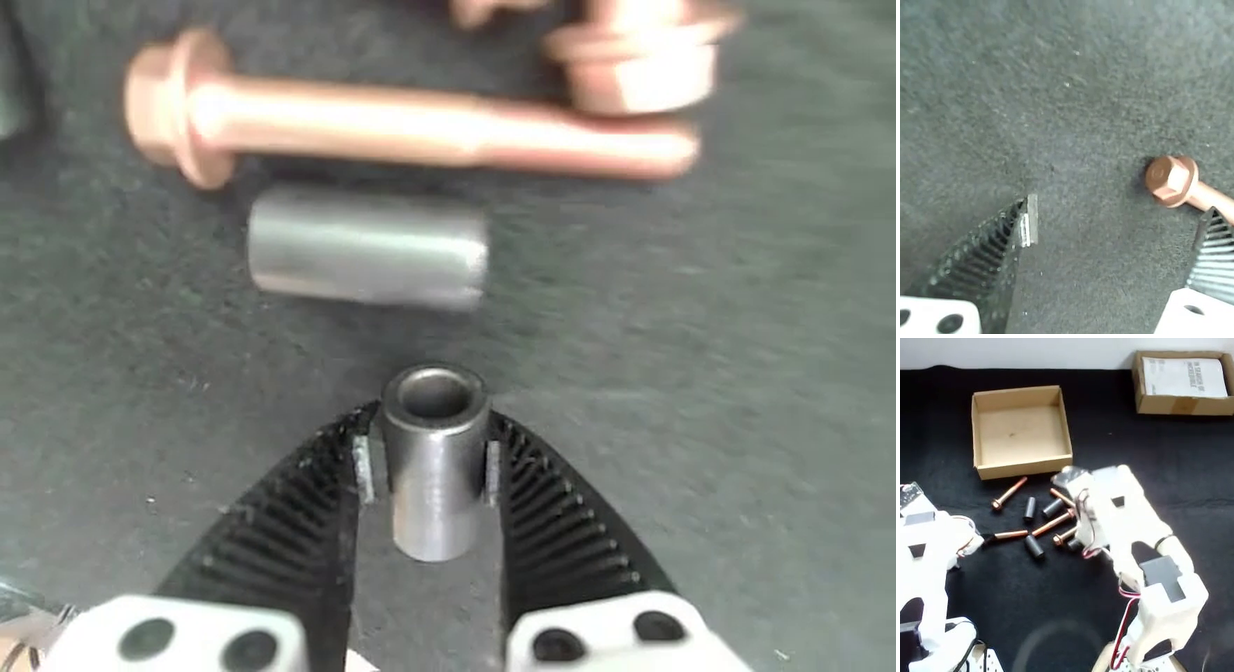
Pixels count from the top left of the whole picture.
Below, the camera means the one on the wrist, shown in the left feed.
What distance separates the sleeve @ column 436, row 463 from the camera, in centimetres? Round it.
12 centimetres
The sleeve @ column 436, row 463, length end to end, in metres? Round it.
0.04 metres
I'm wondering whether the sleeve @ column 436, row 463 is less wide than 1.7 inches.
yes
